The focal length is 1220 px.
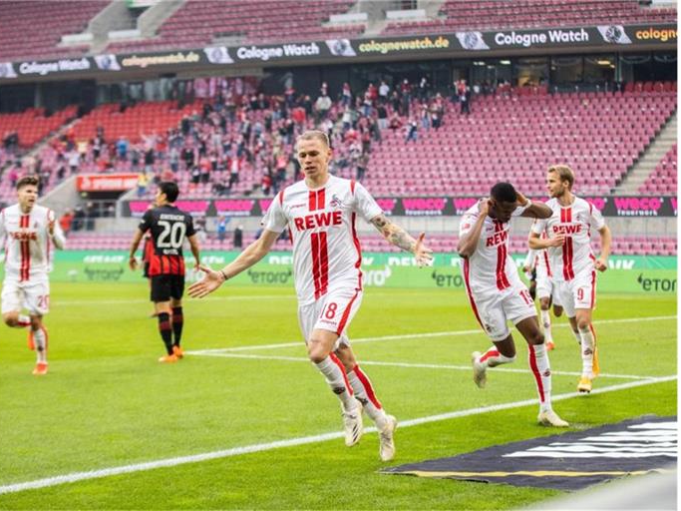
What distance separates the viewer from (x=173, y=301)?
16.0 m

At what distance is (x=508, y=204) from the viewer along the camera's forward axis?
30.3 ft

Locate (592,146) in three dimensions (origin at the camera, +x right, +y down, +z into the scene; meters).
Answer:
(8.90, -3.85, 42.90)

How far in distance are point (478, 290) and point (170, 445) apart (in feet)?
9.08

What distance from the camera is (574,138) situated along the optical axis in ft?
144

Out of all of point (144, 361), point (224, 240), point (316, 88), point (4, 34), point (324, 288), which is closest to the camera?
point (324, 288)

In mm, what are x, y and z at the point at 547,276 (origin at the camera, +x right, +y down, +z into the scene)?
(2528, 261, 14828)

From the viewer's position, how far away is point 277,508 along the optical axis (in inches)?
263

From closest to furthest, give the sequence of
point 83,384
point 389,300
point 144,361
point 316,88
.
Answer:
point 83,384
point 144,361
point 389,300
point 316,88

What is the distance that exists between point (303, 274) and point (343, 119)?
41.3 m

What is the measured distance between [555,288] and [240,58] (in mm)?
40016

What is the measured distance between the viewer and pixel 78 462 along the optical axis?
844cm

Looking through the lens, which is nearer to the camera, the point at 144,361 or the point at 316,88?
the point at 144,361

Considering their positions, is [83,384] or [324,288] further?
[83,384]

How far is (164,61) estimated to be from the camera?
5498 cm

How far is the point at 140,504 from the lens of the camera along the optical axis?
22.6ft

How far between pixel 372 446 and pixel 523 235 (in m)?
29.2

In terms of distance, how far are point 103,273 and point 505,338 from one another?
31452mm

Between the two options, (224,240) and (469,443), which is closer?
(469,443)

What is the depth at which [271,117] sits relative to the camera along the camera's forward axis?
51429mm

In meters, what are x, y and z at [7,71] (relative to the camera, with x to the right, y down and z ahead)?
(-16.19, -8.94, 59.05)

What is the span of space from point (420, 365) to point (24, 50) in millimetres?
49960

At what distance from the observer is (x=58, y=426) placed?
10.3 meters
